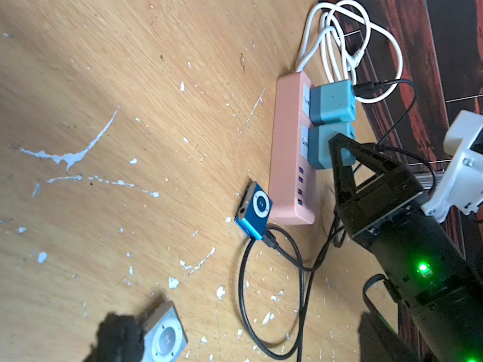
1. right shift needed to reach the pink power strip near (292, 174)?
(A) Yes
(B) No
A
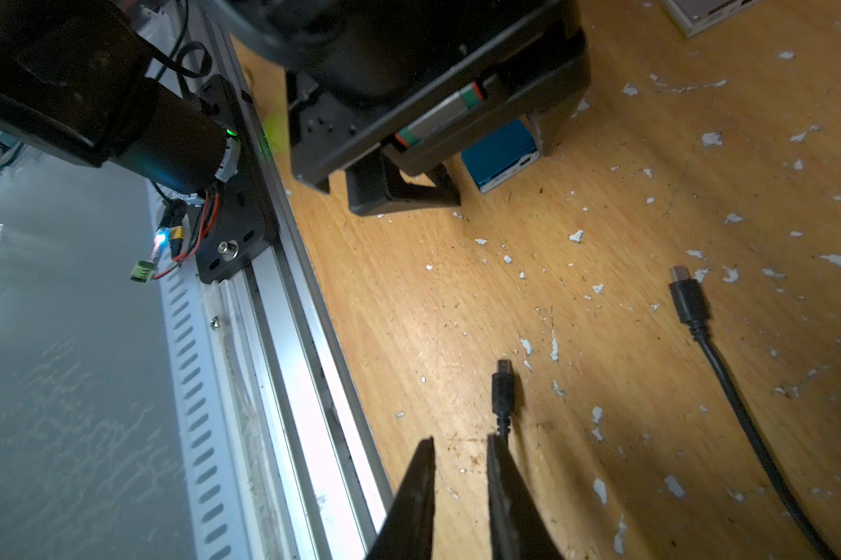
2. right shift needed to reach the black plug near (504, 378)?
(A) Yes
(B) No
A
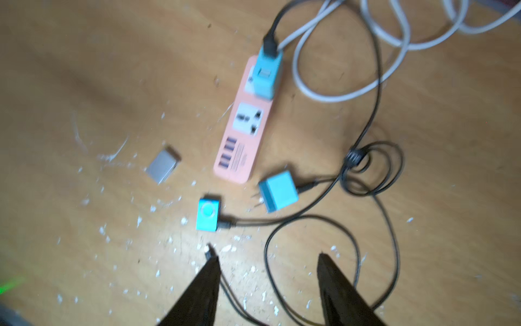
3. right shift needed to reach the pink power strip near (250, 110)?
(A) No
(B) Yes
A
